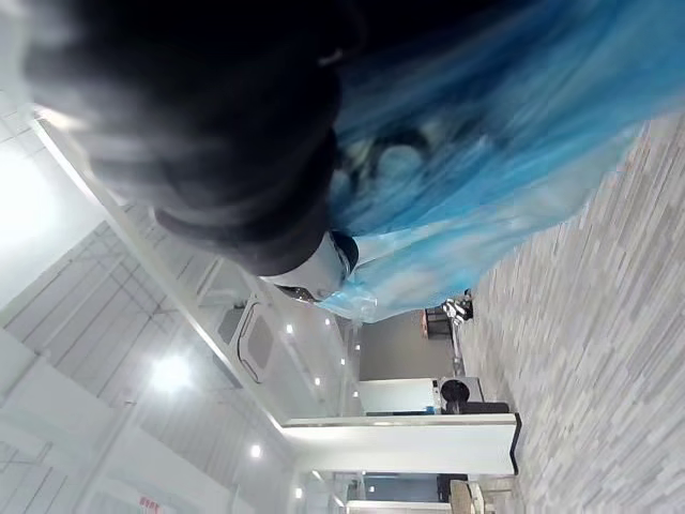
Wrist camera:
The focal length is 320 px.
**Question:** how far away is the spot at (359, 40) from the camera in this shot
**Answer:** Around 5.3 centimetres.

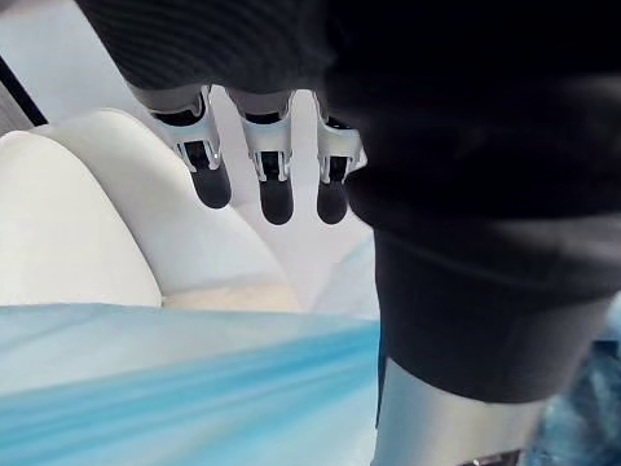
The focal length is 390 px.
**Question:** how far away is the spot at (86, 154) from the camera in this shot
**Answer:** Around 84.4 centimetres.

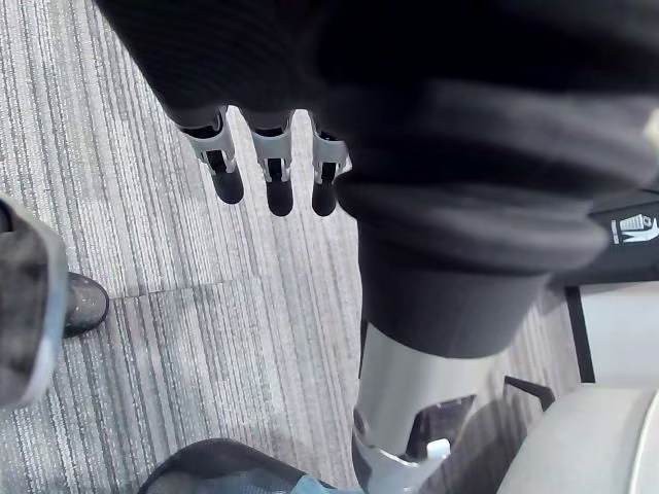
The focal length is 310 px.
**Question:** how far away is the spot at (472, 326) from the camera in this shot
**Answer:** Around 6.5 centimetres.

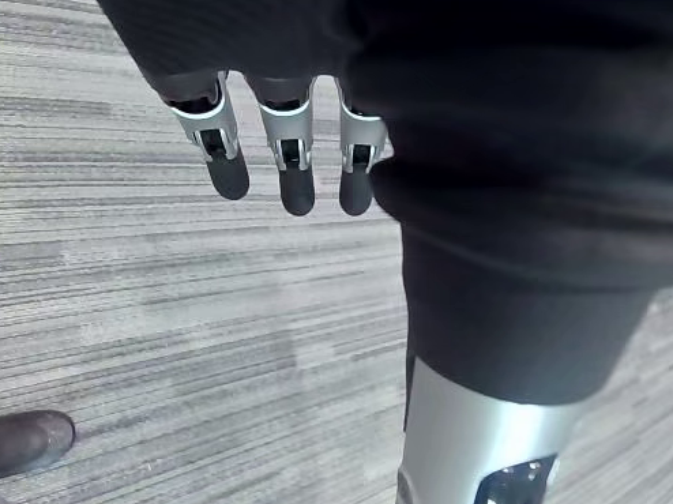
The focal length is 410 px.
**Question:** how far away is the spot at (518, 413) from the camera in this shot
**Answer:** Around 7.0 centimetres.

